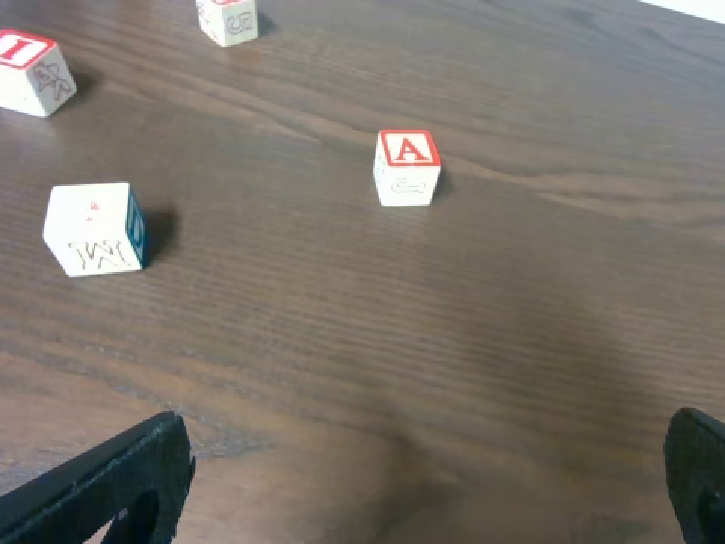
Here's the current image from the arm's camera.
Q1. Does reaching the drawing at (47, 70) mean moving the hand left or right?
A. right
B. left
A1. B

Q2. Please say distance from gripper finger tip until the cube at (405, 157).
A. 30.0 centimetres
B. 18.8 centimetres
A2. B

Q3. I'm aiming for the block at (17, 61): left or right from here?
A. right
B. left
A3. B

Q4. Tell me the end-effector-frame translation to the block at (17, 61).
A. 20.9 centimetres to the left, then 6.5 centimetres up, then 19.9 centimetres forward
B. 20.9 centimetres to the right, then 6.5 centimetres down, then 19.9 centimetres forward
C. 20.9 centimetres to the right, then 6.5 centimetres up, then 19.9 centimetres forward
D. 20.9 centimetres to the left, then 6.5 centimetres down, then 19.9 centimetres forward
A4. A

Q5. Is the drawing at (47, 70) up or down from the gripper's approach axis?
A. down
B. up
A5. B

